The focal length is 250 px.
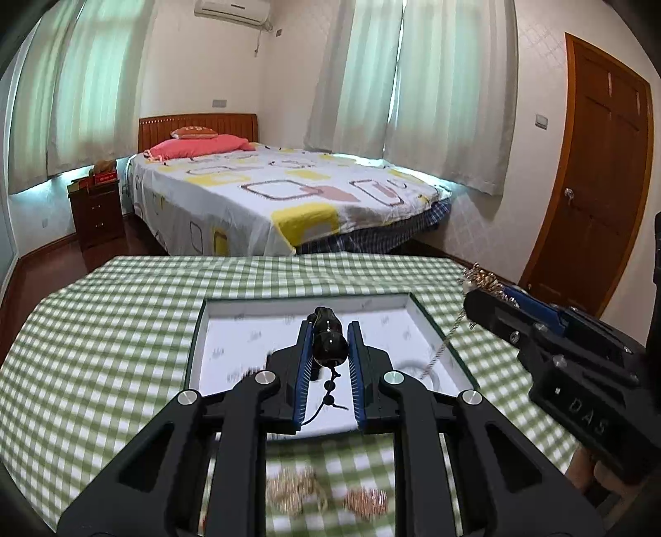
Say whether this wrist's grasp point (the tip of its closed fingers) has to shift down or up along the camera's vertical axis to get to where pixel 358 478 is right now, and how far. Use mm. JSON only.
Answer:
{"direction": "down", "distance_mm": 168}

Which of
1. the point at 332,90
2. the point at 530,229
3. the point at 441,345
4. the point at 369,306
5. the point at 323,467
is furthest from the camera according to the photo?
the point at 332,90

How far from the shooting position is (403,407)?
2.53 inches

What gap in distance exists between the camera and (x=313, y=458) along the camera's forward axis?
0.20m

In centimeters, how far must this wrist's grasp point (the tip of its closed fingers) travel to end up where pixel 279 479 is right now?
16.8

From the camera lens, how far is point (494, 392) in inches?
10.72

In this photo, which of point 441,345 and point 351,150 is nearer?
point 441,345

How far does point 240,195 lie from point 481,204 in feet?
4.95

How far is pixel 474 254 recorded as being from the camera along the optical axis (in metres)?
1.61

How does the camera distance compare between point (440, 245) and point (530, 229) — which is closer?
point (530, 229)

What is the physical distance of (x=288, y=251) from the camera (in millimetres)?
573

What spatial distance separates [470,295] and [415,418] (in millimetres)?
86

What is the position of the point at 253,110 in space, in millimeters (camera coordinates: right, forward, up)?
(-884, 2415, 1770)

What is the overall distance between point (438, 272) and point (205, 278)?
0.53m

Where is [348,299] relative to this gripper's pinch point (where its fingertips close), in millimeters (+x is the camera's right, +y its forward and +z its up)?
(28, 261, -17)

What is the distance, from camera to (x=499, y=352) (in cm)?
34.3

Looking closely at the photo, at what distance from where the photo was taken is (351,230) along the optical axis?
0.78 m

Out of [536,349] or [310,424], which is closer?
[536,349]

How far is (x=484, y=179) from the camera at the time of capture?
52.43 inches

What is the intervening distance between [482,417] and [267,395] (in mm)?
66

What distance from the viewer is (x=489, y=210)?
4.722ft

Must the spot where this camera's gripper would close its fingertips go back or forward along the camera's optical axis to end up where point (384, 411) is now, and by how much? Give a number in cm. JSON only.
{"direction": "back", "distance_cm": 6.3}

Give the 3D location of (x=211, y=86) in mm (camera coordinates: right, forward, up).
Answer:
(-1210, 1900, 1829)

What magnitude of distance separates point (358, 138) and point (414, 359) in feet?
5.95

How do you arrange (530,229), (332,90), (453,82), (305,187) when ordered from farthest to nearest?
1. (332,90)
2. (530,229)
3. (453,82)
4. (305,187)

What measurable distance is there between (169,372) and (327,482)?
0.730ft

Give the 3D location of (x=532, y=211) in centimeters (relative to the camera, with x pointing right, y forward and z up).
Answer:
(131.7, 125.0, 36.0)
